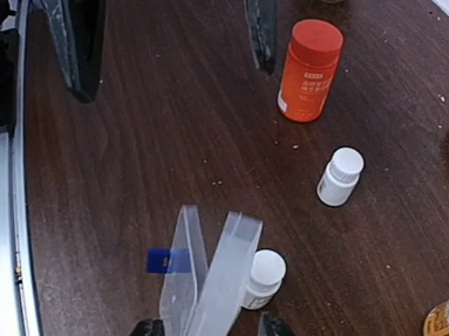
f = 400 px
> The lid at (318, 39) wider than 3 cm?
Yes
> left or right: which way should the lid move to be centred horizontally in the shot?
left
